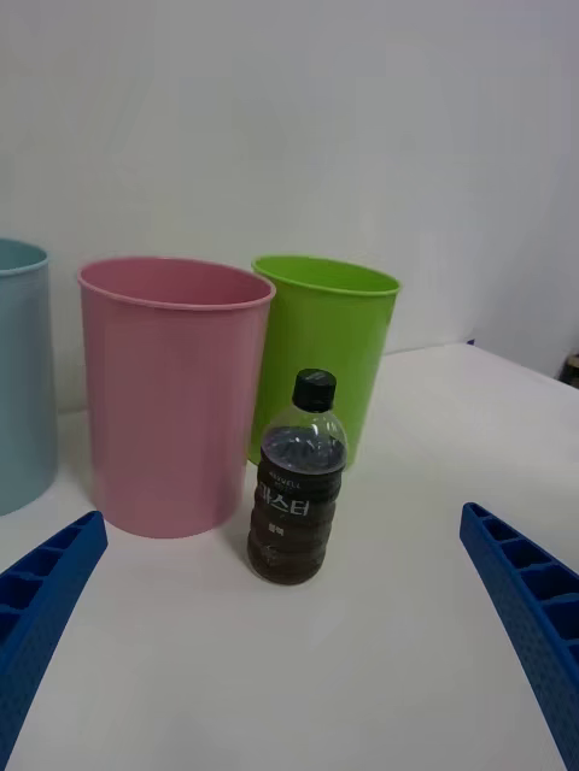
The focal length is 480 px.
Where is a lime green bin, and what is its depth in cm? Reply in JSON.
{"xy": [323, 352], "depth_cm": 47.2}
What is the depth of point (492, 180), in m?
0.889
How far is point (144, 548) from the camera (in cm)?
41.6
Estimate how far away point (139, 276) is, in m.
0.456
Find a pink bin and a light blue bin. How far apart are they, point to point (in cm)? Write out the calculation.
Pink bin: pixel (171, 393), depth: about 36.4 cm
Light blue bin: pixel (21, 374), depth: about 39.0 cm
Difference across the image: about 13.3 cm
Depth difference = 39.0 - 36.4 = 2.6 cm
Distance = sqrt(difference across the image^2 + depth difference^2) = sqrt(13.3^2 + 2.6^2) = 13.6 cm
